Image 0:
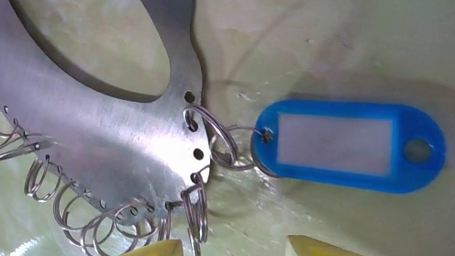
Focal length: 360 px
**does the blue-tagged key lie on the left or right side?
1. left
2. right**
2

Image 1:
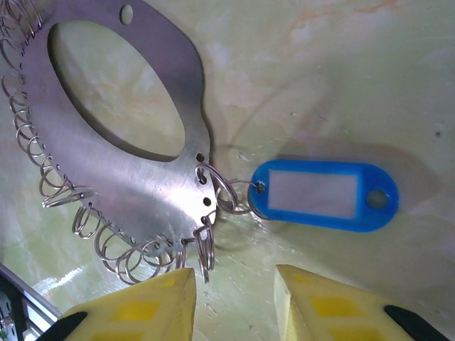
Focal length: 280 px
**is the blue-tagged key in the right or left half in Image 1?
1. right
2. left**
1

